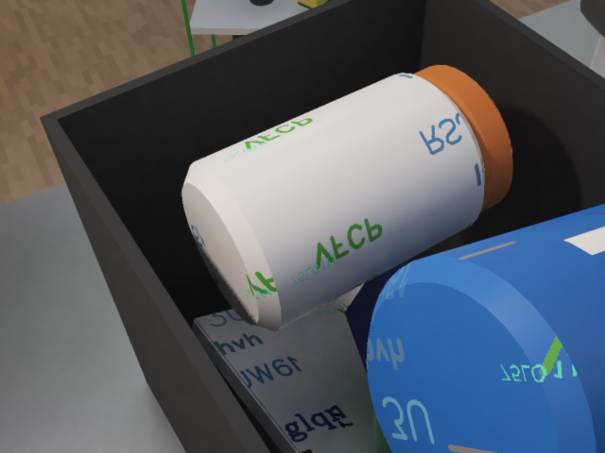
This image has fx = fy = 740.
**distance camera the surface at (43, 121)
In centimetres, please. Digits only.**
29.7

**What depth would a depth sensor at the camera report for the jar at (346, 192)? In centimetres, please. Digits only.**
26.6

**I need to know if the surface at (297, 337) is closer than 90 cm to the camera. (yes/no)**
Yes

